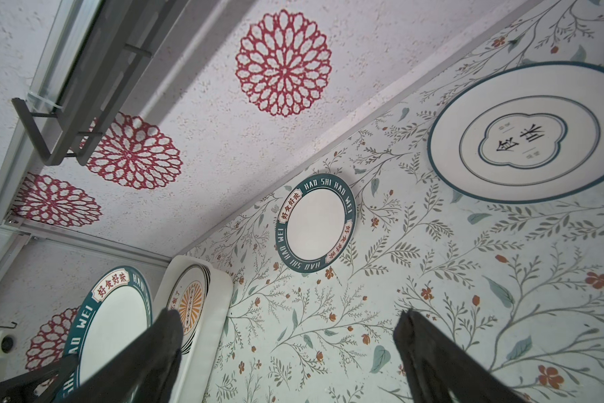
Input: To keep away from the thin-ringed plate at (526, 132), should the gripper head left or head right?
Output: Left
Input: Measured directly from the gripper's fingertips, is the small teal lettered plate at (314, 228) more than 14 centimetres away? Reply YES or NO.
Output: YES
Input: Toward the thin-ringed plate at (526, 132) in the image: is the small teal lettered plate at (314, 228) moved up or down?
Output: Up
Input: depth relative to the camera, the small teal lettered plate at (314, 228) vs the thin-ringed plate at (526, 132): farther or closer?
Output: Farther
